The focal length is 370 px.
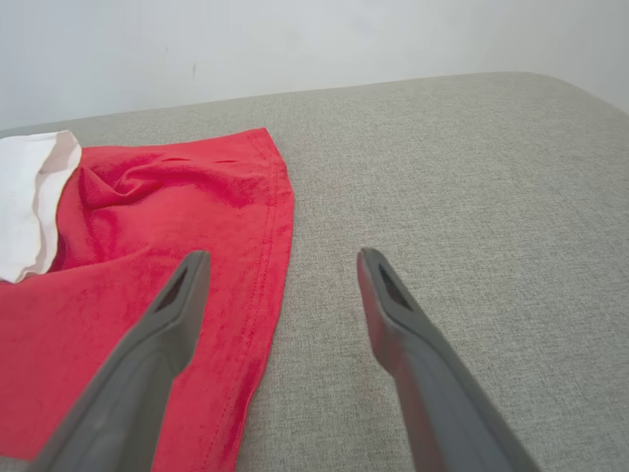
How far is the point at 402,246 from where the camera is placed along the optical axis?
21.9cm

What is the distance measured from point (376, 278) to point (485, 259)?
137mm

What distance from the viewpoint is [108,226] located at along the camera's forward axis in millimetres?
219

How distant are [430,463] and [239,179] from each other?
21.4cm

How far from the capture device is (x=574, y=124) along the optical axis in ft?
1.079

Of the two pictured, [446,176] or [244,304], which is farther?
[446,176]

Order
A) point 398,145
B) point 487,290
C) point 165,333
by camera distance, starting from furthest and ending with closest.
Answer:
point 398,145, point 487,290, point 165,333

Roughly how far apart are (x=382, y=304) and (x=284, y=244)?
0.445 feet

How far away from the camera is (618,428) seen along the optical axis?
5.86 inches

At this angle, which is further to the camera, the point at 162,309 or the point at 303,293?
the point at 303,293

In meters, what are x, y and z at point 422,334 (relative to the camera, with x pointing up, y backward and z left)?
(-0.021, -0.079, -0.023)

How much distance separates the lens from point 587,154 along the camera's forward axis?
28.8cm

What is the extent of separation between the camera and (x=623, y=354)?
0.169 meters

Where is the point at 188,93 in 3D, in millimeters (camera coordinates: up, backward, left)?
(233, -601, 206)

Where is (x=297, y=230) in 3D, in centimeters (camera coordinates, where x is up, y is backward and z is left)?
(0.3, -23.1, 1.1)

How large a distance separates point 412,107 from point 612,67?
480 millimetres

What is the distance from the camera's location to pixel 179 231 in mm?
204

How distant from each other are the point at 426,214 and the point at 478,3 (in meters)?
0.482

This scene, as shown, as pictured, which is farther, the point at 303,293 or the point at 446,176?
the point at 446,176

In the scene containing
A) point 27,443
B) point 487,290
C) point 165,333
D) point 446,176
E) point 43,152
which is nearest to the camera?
point 165,333

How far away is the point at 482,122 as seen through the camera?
331 mm

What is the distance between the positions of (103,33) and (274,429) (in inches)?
24.54

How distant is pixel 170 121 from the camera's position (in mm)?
380
